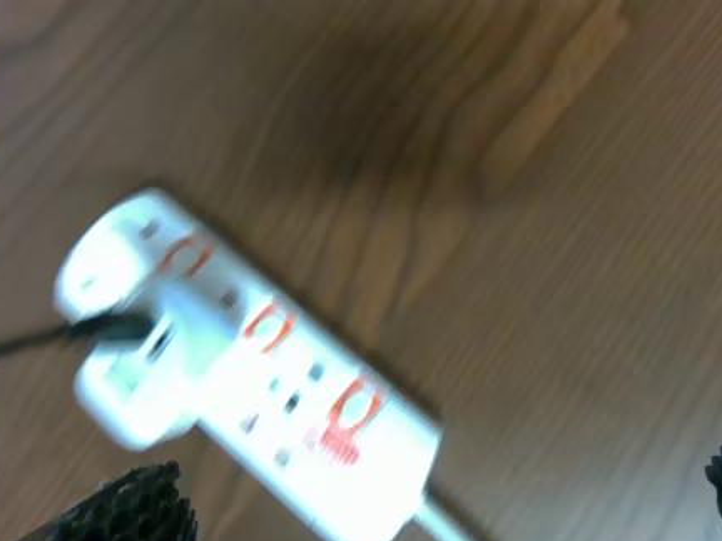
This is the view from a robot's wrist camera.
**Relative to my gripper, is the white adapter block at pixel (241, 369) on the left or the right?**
left

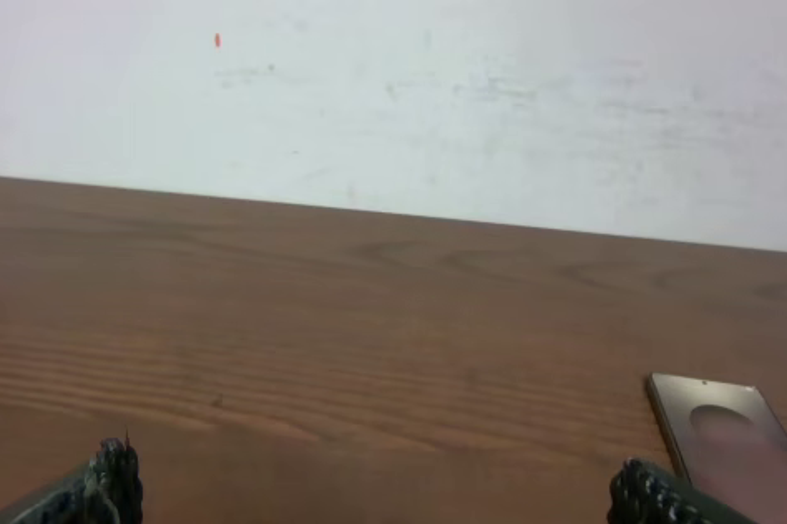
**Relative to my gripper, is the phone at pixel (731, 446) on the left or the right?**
right

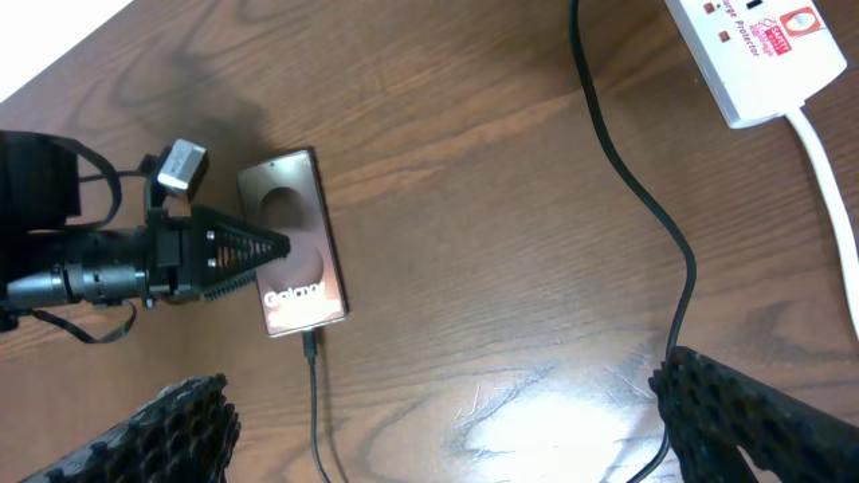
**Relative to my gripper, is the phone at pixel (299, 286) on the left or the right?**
left

